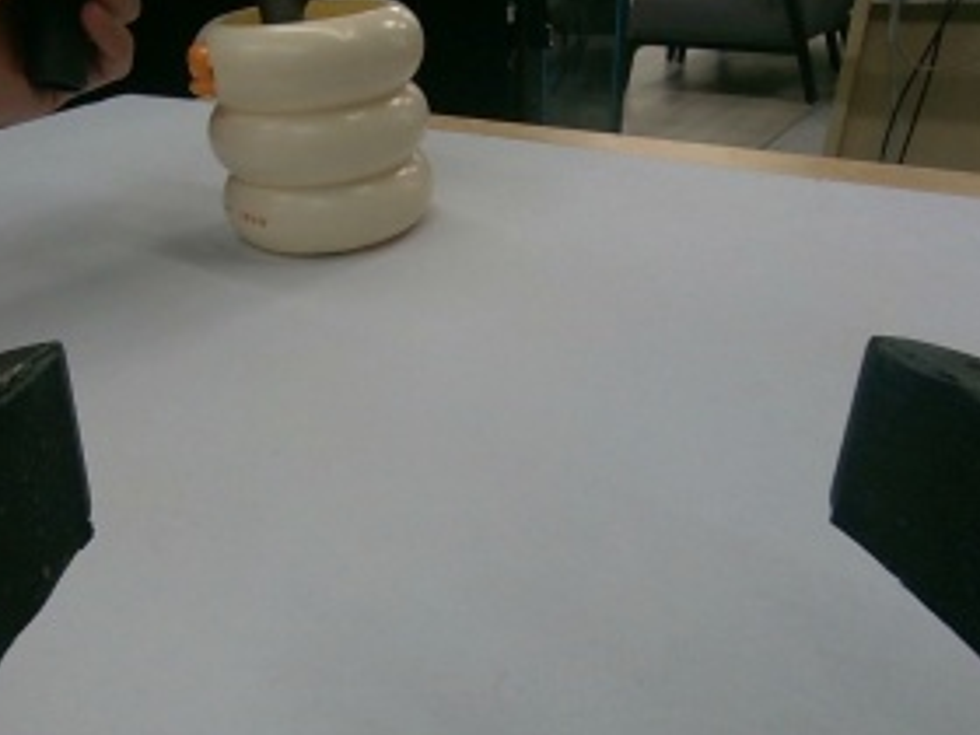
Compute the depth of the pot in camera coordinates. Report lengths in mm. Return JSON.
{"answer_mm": 318}
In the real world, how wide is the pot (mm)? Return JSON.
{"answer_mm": 98}
